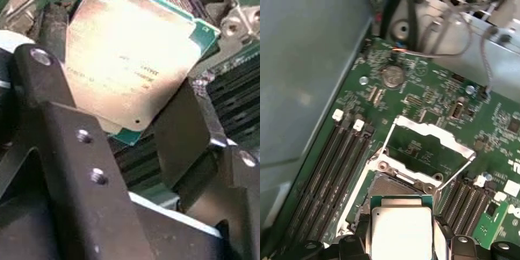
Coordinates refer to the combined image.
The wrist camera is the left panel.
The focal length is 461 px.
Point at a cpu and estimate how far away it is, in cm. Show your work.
Location: (131, 56)
Edge pixels: (67, 27), (177, 88)
Span in pixels = sqrt((177 - 67)**2 + (88 - 27)**2) = 126 px
Real span ~ 4.1 cm
Distance = focal length * real span / span in pixels = 461 * 4.1 / 126 = 15.0 cm
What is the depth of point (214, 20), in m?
0.189
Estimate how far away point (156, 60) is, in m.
0.144
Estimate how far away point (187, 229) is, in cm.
8.7
